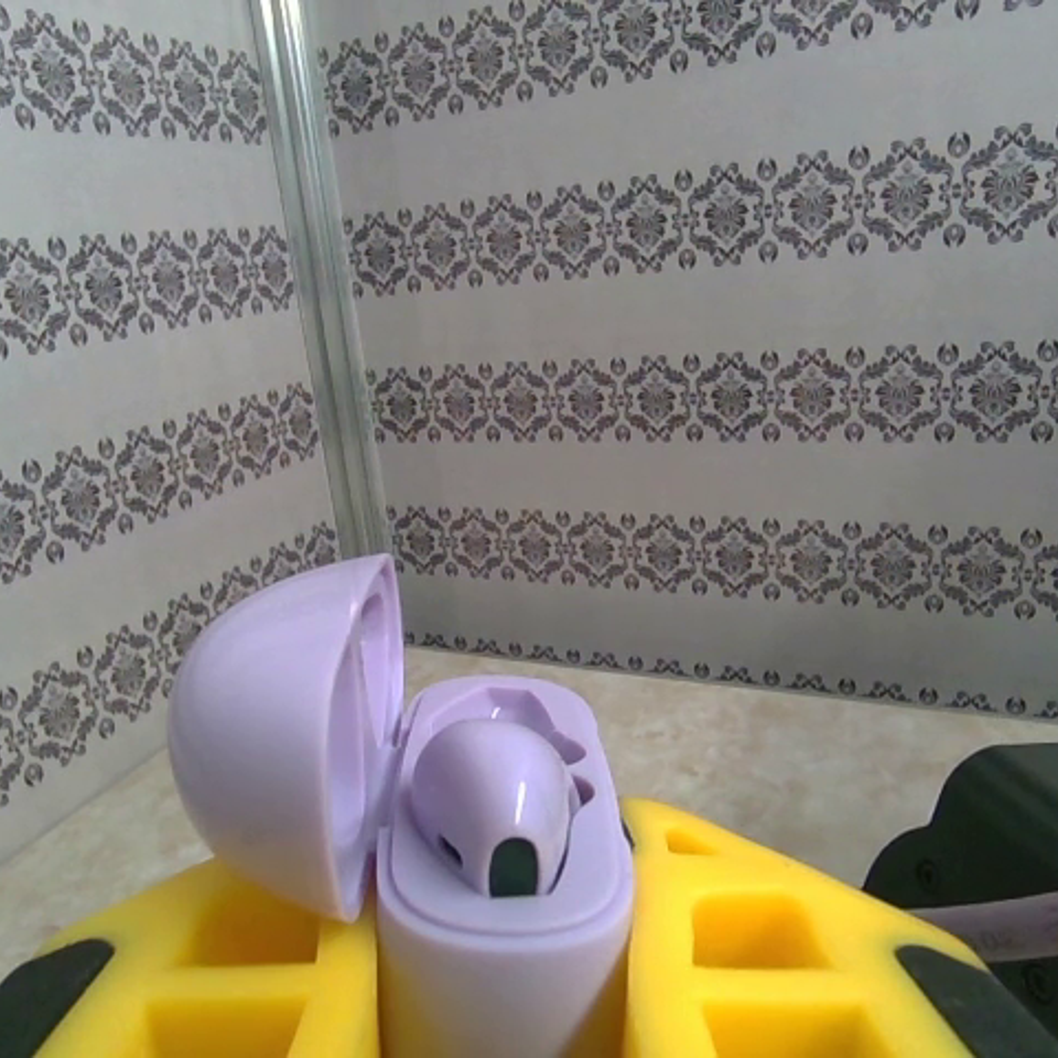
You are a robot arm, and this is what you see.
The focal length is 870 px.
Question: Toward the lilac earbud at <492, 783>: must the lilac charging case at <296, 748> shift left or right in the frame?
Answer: right

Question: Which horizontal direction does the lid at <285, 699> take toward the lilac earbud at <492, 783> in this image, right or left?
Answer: right

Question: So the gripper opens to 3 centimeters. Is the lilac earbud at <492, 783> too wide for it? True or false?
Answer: False.

